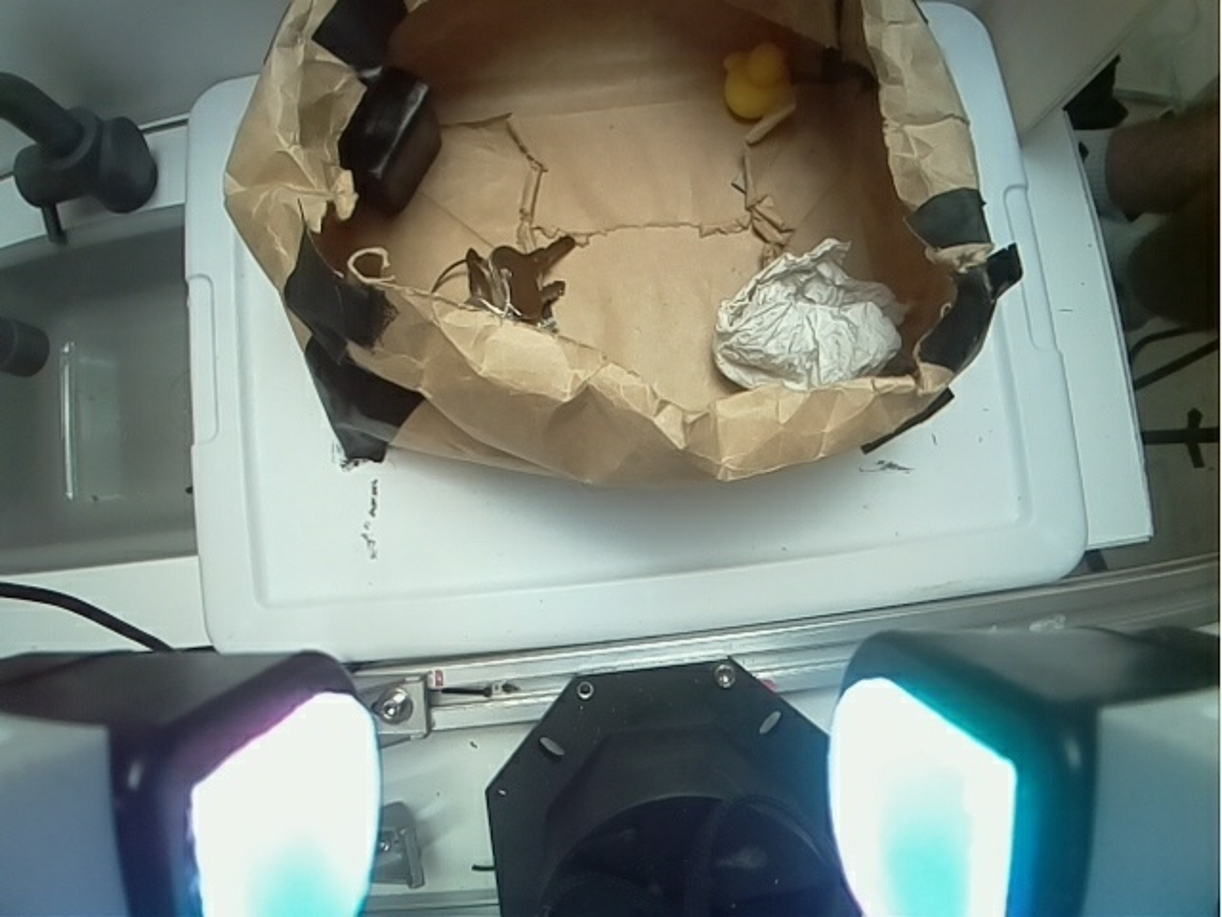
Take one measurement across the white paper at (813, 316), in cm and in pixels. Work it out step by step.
Real size ~ 8.3 cm
Edges: (712, 344), (894, 294)
Size in pixels = sqrt((894 - 712)**2 + (344 - 294)**2) = 189 px
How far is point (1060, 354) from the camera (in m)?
0.293
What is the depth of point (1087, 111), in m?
0.290
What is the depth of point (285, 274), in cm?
20.3
